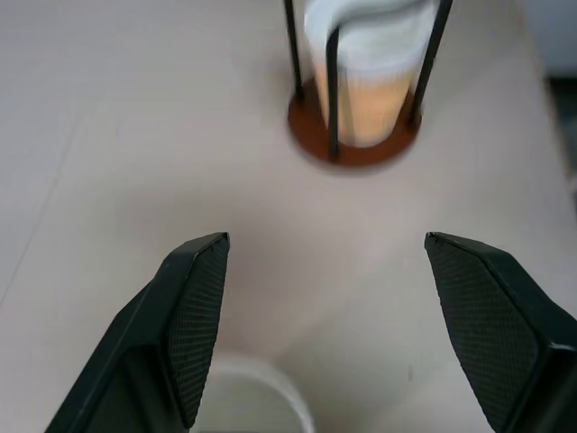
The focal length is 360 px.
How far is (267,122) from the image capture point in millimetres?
292

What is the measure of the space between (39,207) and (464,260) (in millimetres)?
329

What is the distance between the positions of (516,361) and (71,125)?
1.215ft

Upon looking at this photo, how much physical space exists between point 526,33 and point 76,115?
397 millimetres

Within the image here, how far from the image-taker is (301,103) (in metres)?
0.283

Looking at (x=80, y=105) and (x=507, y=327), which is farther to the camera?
(x=80, y=105)

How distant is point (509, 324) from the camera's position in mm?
65

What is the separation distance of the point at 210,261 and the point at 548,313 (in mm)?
69

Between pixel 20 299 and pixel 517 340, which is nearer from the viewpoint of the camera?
pixel 517 340

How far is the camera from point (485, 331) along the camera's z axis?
73mm

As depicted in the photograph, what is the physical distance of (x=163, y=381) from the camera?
62 millimetres

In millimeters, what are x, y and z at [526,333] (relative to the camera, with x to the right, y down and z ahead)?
(41, 20, 61)

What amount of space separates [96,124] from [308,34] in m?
0.223

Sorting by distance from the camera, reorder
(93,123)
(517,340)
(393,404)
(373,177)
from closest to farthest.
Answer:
(517,340) → (393,404) → (373,177) → (93,123)

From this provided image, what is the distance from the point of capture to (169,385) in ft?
0.205

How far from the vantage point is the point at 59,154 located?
1.023 feet

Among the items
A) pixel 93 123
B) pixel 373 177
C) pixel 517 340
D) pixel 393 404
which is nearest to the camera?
pixel 517 340

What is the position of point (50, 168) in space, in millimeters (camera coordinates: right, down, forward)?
(-210, -44, 308)

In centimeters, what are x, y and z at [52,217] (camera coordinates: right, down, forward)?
(-19.4, 0.0, 28.9)

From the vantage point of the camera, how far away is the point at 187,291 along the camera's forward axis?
0.069 metres

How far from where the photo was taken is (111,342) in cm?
6.0

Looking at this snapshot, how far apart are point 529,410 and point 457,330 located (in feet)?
0.078

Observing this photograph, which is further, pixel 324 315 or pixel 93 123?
pixel 93 123
